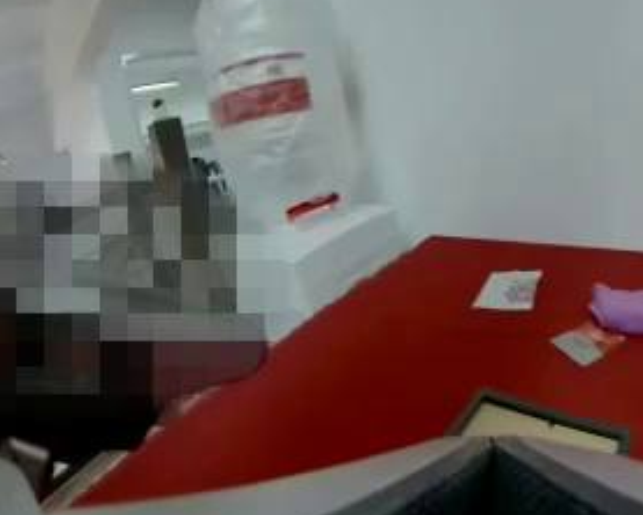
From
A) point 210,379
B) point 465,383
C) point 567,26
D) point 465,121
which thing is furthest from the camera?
point 465,121

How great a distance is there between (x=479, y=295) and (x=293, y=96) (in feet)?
1.521

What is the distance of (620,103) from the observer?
1.226 feet

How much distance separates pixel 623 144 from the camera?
0.392 meters

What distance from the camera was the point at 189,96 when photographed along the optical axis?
14.849 ft

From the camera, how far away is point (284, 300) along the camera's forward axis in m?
0.684

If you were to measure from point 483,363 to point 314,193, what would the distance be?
459mm

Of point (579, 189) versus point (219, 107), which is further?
point (219, 107)

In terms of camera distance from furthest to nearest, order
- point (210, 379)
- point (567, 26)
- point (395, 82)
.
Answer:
point (395, 82), point (567, 26), point (210, 379)

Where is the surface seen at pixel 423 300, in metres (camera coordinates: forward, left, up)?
(0.528, -0.152, -0.067)

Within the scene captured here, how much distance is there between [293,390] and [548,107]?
577 mm

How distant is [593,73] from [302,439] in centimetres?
64.2

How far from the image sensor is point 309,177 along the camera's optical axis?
68.1 cm

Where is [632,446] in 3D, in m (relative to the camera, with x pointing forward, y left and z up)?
(0.182, -0.232, -0.161)

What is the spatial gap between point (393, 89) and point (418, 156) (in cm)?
15.5

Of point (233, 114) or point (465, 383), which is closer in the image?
point (465, 383)

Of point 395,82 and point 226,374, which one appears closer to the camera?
point 226,374

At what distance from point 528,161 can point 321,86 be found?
406mm

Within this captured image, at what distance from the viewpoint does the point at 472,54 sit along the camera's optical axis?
54.4 centimetres

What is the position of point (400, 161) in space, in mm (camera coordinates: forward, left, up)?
(763, -163, 216)

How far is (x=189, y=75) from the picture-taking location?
443.8 cm

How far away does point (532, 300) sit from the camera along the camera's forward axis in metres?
0.416

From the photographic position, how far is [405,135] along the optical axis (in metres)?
0.728
